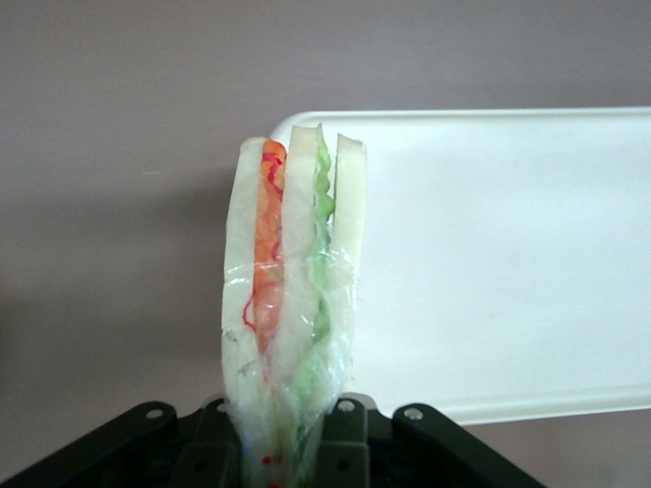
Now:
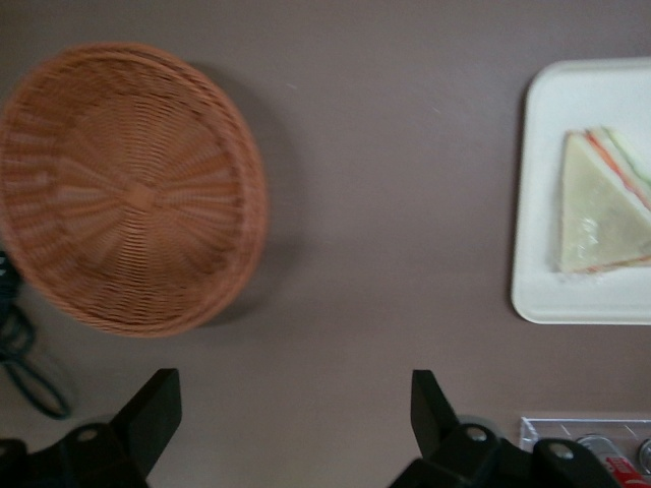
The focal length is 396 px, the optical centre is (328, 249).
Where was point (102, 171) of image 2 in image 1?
out of view
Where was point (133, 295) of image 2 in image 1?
out of view
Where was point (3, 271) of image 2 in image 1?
out of view
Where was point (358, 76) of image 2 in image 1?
[32, 126]
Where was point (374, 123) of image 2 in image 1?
[71, 193]
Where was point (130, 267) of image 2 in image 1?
out of view
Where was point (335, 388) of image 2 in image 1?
out of view
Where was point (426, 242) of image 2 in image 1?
[174, 346]
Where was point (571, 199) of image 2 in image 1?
hidden
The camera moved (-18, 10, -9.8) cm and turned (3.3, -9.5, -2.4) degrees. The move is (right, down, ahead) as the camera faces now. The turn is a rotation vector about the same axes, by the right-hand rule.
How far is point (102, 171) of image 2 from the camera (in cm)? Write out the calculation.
Same point in image 1: out of view, so can't triangulate
Depth ≈ 43.3 cm
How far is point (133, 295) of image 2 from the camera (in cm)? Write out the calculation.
Same point in image 1: out of view, so can't triangulate
Depth ≈ 45.1 cm
